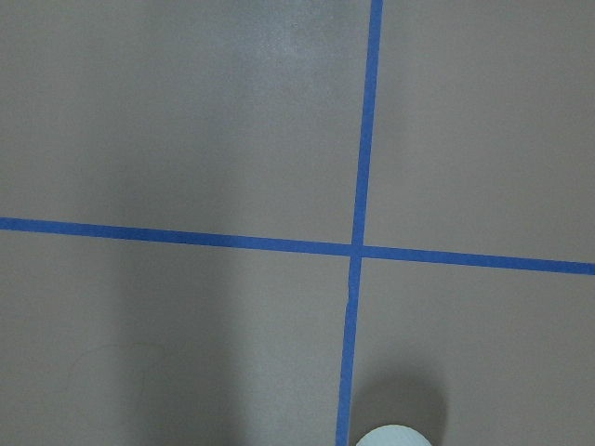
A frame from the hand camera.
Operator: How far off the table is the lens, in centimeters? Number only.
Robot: 35.7
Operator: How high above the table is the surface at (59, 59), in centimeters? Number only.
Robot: 0.0
